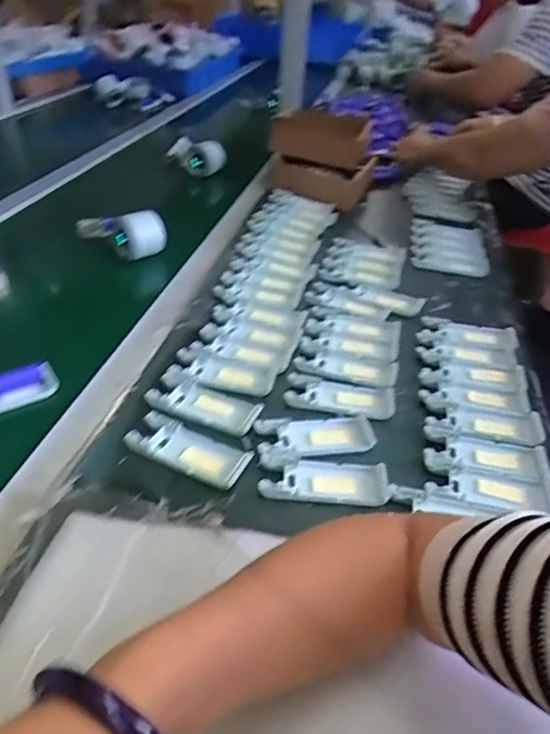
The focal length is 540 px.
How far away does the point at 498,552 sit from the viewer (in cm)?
26.4

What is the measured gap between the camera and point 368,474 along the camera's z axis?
46.3 cm

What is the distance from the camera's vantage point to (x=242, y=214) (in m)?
0.84

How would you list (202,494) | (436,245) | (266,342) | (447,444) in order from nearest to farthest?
(202,494), (447,444), (266,342), (436,245)

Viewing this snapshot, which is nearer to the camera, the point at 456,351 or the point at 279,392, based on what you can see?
the point at 279,392

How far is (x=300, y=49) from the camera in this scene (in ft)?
3.60

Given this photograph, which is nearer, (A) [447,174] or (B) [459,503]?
(B) [459,503]

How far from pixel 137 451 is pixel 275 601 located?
0.733 feet

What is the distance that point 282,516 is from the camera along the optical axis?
443 mm

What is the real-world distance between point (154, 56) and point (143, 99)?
13.6 centimetres

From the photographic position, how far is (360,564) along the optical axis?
30.7 centimetres

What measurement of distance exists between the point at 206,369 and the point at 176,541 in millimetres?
217

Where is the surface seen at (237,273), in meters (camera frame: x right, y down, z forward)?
(-0.051, -0.124, 0.724)

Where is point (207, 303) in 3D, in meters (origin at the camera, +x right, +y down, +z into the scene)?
(-0.082, -0.077, 0.662)

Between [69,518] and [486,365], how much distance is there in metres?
0.44

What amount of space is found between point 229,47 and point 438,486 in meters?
1.76

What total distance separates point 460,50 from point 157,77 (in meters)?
1.39

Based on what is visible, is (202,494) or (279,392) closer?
(202,494)

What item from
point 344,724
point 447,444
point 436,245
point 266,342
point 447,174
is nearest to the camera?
point 344,724

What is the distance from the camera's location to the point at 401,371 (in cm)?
57.7

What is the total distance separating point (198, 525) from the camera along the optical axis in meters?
0.40

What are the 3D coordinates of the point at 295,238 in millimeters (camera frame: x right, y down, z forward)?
(32, -195, 823)

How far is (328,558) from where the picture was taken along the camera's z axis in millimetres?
302
